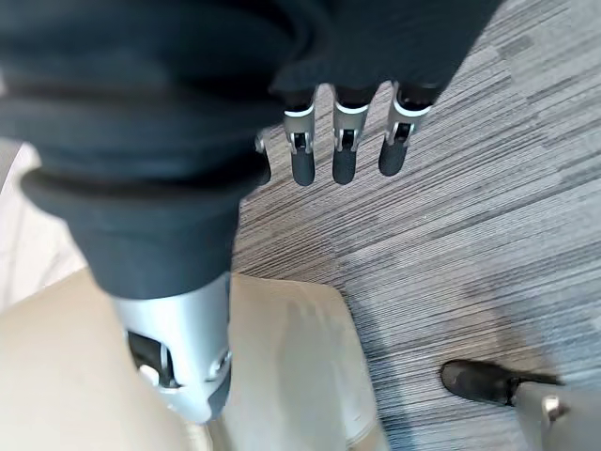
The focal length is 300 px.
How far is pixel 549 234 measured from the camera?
0.478 meters

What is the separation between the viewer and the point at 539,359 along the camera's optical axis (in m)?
0.468

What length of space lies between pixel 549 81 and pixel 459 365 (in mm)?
509

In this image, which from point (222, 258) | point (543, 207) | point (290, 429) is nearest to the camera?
point (222, 258)

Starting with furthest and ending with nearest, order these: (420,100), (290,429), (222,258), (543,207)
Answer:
(543,207) > (290,429) > (420,100) > (222,258)

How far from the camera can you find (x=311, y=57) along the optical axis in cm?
5.2

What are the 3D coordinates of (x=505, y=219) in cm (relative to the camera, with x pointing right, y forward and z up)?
(37.3, 50.6, 3.5)

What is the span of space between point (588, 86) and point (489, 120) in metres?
0.149

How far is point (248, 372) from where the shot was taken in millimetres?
258

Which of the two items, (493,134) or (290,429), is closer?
(290,429)

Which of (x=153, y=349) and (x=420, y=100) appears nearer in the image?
(x=153, y=349)

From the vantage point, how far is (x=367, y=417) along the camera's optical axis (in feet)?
1.523

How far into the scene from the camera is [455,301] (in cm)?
52.4

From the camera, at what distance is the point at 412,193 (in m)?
0.571

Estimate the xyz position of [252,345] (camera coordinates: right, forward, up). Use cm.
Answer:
(-3.2, 27.4, -9.8)

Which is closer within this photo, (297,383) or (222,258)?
(222,258)

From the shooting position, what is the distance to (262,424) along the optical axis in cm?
24.8

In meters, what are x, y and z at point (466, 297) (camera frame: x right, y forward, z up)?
(0.313, 0.518, -0.100)

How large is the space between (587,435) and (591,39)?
608 millimetres

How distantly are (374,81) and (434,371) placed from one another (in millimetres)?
589

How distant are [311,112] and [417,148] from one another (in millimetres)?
540

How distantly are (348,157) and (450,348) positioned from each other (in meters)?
0.488

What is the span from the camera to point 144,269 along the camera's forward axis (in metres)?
0.057
